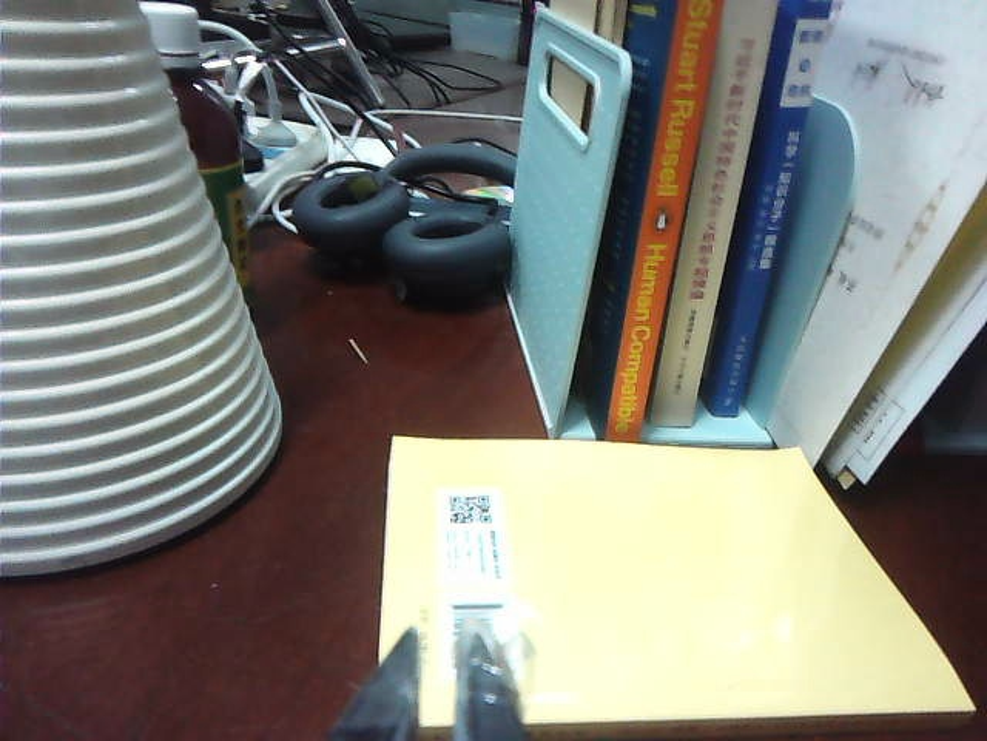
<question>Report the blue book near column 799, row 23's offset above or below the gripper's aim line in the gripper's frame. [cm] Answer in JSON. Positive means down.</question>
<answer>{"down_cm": -6.6}</answer>
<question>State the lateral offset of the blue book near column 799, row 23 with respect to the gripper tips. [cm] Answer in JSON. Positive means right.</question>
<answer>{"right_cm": 11.8}</answer>
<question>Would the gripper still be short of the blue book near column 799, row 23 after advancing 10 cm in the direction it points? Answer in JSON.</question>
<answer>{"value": true}</answer>
